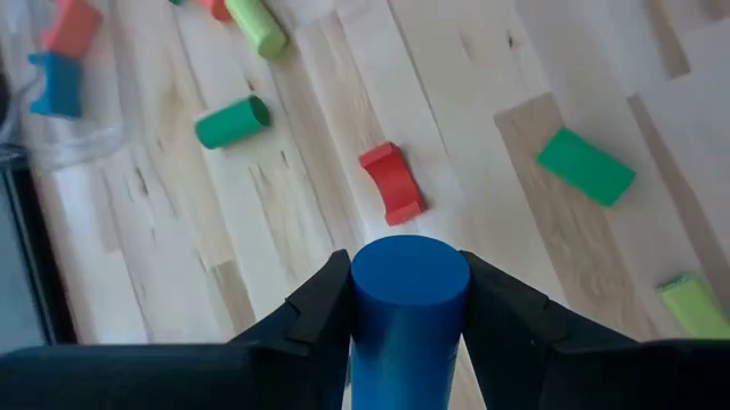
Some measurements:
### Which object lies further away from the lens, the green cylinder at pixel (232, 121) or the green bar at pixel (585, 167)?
the green cylinder

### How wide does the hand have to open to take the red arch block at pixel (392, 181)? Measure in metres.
0.030m

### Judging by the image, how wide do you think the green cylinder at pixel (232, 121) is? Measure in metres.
0.030m

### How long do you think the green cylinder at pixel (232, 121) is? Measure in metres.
0.067m

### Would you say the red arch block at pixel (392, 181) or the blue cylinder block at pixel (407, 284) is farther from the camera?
the red arch block

